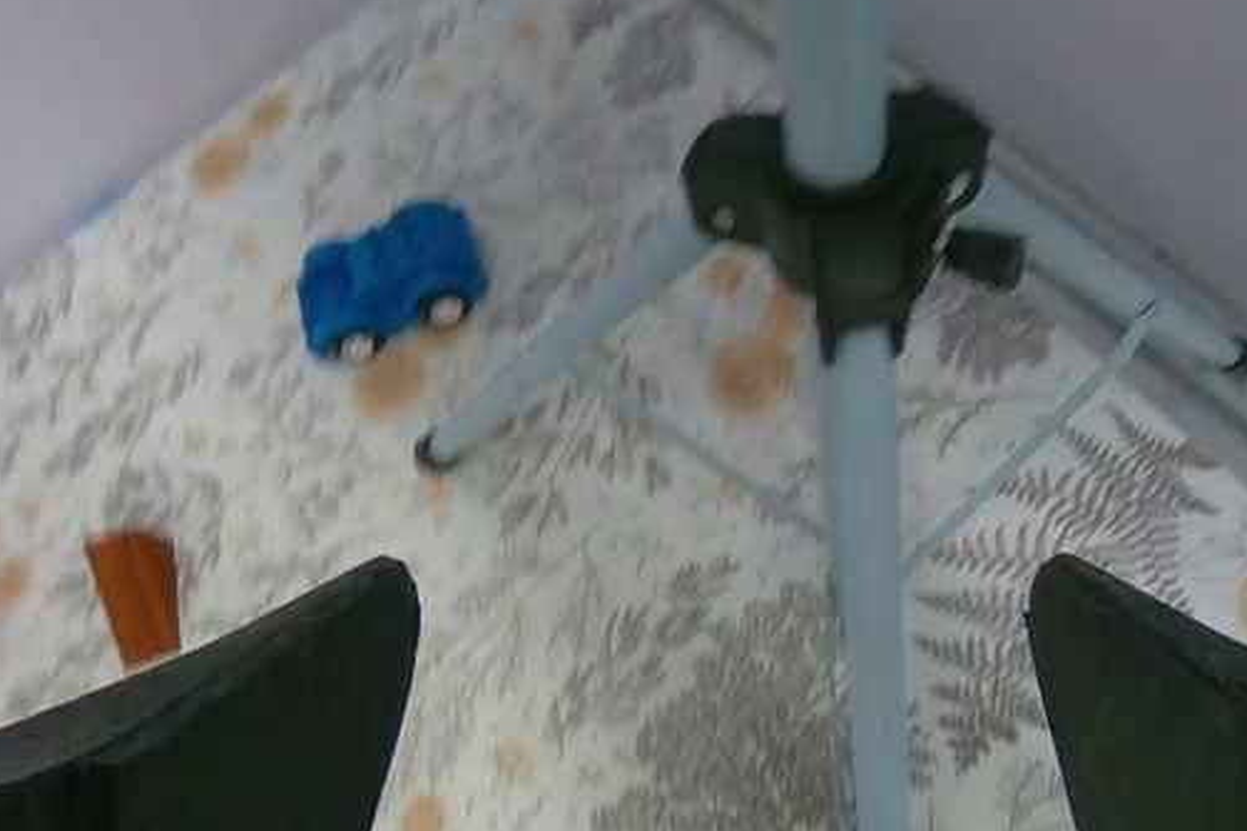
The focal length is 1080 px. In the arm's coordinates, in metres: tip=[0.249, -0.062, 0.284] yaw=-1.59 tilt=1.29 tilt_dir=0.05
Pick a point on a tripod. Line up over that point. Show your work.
Tripod: pixel (830, 182)
Going straight down, the gripper lands at: (912, 790)
Offset right in the picture: about 0.013 m (measured in the arm's xy plane; from this camera angle, the point appears left of the landing spot)
Offset up in the picture: about 0.090 m
Picture right, in the arm's axes = (cos(yaw), sin(yaw)) = (cos(-1.59), sin(-1.59)) = (-0.019, -1.000)
Picture up, in the arm's axes = (-sin(yaw), cos(yaw)) = (1.000, -0.019)
Move = offset right * picture right + offset up * picture up = 0.013 * (-0.019, -1.000) + 0.090 * (1.000, -0.019) = (0.090, -0.015) m
Target = tip + move = (0.249, -0.062) + (0.090, -0.015) = (0.339, -0.077) m
Length of the move = sqrt(0.090^2 + (-0.015)^2) = 0.091 m
Lined up before the move (within 0.02 m)? 0.091 >= 0.02, so no
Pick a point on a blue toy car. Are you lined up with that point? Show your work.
Blue toy car: pixel (396, 277)
Going straight down, the gripper lands at: (912, 790)
Offset right in the picture: about -0.221 m
Offset up in the picture: about 0.234 m
Picture right, in the arm's axes = (cos(yaw), sin(yaw)) = (cos(-1.59), sin(-1.59)) = (-0.019, -1.000)
Picture up, in the arm's axes = (-sin(yaw), cos(yaw)) = (1.000, -0.019)
Move = offset right * picture right + offset up * picture up = -0.221 * (-0.019, -1.000) + 0.234 * (1.000, -0.019) = (0.238, 0.217) m
Target = tip + move = (0.249, -0.062) + (0.238, 0.217) = (0.487, 0.155) m
Length of the move = sqrt(0.238^2 + 0.217^2) = 0.322 m
Lined up (within 0.02 m)? 0.322 >= 0.02, so no
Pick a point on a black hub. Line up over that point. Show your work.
Black hub: pixel (859, 240)
Going straight down, the gripper lands at: (912, 790)
Offset right in the picture: about 0.019 m (measured in the arm's xy plane; from this camera angle, the point appears left of the landing spot)
Offset up in the picture: about 0.077 m
Picture right, in the arm's axes = (cos(yaw), sin(yaw)) = (cos(-1.59), sin(-1.59)) = (-0.019, -1.000)
Picture up, in the arm's axes = (-sin(yaw), cos(yaw)) = (1.000, -0.019)
Move = offset right * picture right + offset up * picture up = 0.019 * (-0.019, -1.000) + 0.077 * (1.000, -0.019) = (0.077, -0.020) m
Target = tip + move = (0.249, -0.062) + (0.077, -0.020) = (0.326, -0.082) m
Length of the move = sqrt(0.077^2 + (-0.020)^2) = 0.080 m
Lined up before the move (within 0.02 m)? 0.080 >= 0.02, so no
